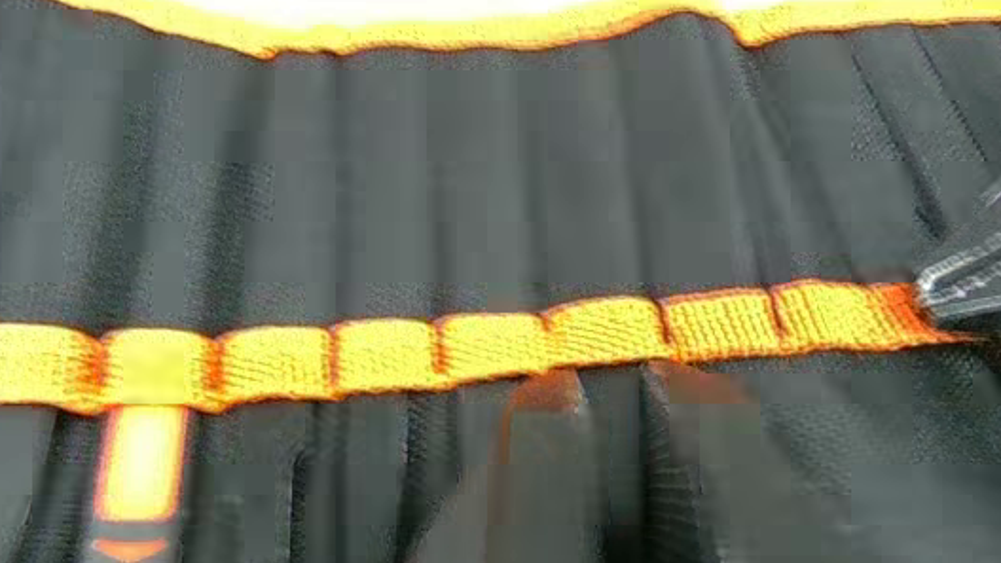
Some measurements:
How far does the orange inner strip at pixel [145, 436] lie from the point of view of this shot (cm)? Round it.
About 9 cm from the camera.

